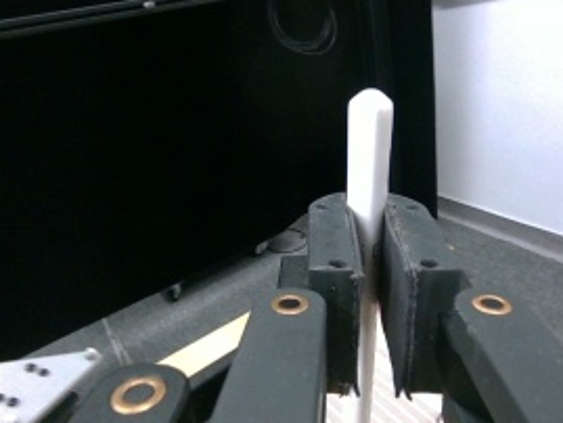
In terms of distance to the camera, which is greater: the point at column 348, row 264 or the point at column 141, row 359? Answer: the point at column 141, row 359
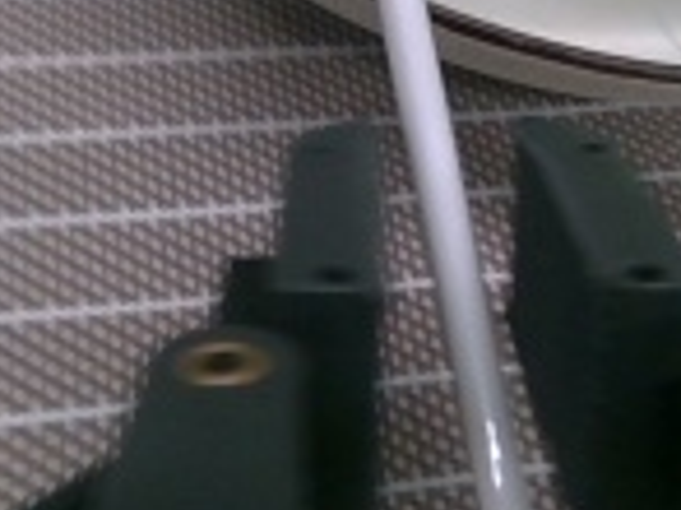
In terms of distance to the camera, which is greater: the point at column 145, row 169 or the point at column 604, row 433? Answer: the point at column 145, row 169
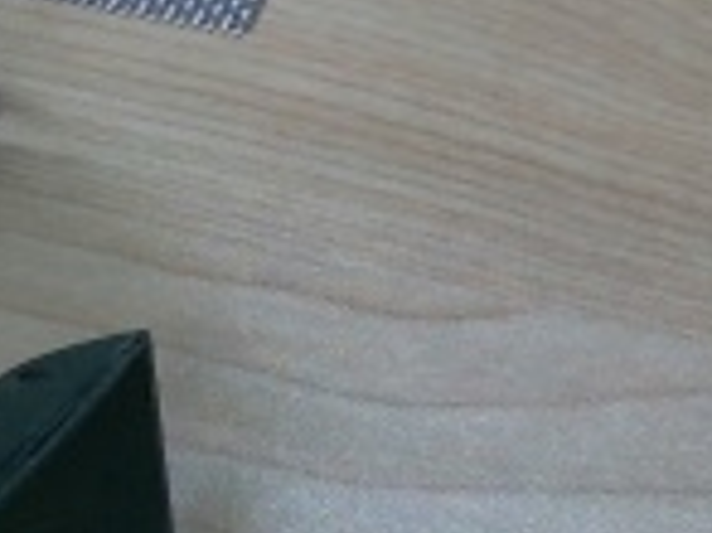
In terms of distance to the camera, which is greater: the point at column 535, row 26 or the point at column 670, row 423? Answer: the point at column 535, row 26
